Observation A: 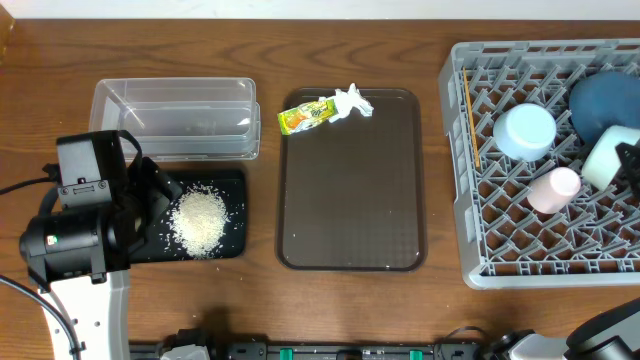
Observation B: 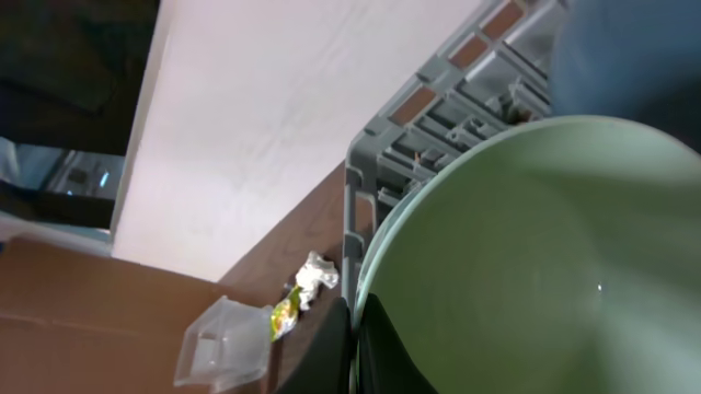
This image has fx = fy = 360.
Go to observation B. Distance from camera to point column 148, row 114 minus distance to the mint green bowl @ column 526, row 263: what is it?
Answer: The gap is 20.0 inches.
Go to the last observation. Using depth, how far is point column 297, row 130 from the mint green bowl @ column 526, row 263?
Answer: roughly 21.8 inches
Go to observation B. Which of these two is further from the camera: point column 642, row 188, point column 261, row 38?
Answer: Point column 261, row 38 lies farther out.
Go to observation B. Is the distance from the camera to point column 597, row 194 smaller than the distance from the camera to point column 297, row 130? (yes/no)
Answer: Yes
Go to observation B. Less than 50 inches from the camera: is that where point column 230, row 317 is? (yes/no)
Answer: Yes
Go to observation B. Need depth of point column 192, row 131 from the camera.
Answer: About 26.3 inches from the camera.
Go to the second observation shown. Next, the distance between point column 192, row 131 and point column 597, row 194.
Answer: Just about 26.6 inches.
